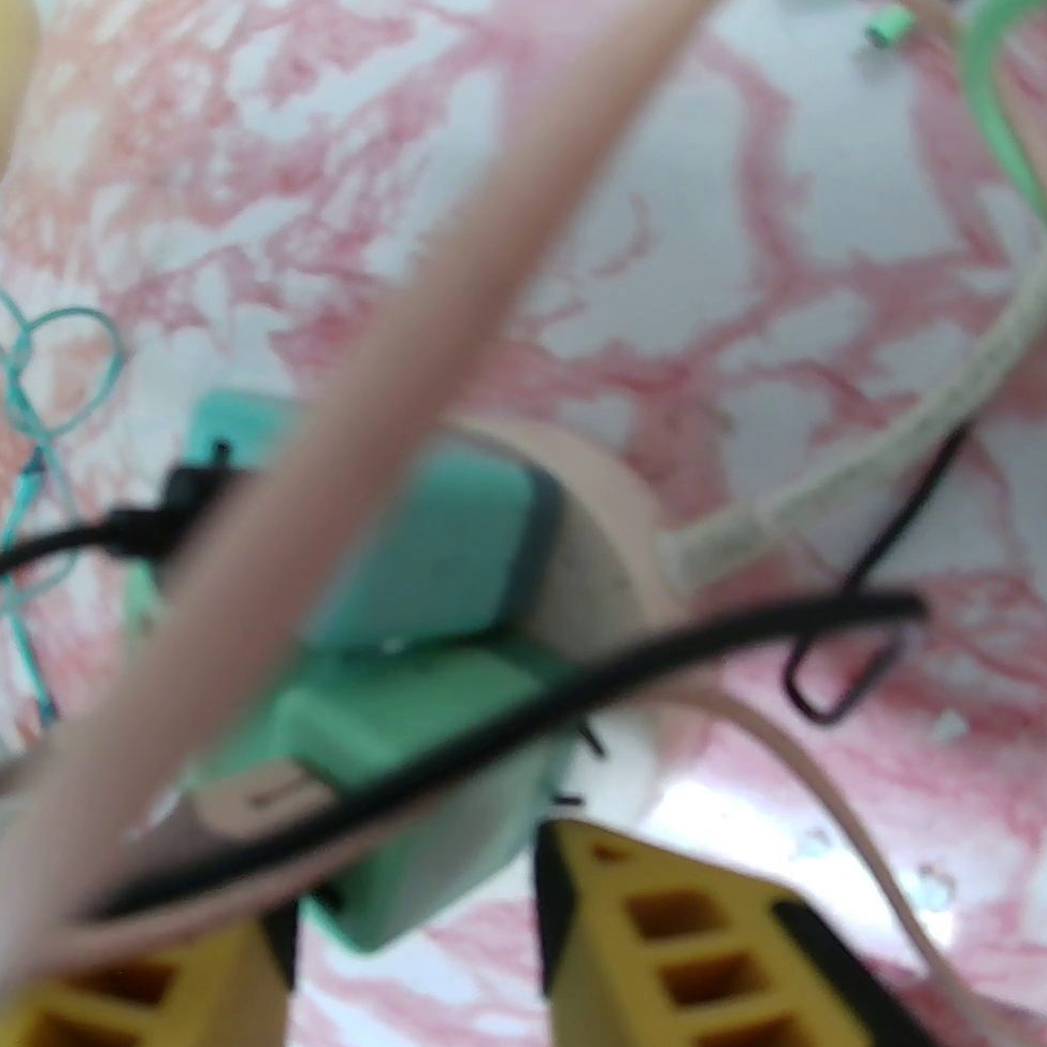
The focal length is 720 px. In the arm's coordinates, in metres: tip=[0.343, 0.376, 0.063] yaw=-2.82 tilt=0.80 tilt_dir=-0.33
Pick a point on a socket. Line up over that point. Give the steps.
Socket: at (608, 507)
Where the gripper would land: (437, 862)
Gap right in the image ≈ 0.005 m
Gap up in the image ≈ 0.048 m
Image right, in the arm's axes = (cos(yaw), sin(yaw)) = (cos(-2.82), sin(-2.82)) = (-0.949, -0.316)
Image up, in the arm's axes = (-sin(yaw), cos(yaw)) = (0.316, -0.949)
Move = gap right × image right + gap up × image up = 0.005 × (-0.949, -0.316) + 0.048 × (0.316, -0.949) = (0.010, -0.047) m
New position = tip + move = (0.343, 0.376) + (0.010, -0.047) = (0.353, 0.329) m
Length of the move = √(0.010² + (-0.047)²) = 0.048 m
Already lined up (within 0.02 m)? 0.048 ≥ 0.02, so no
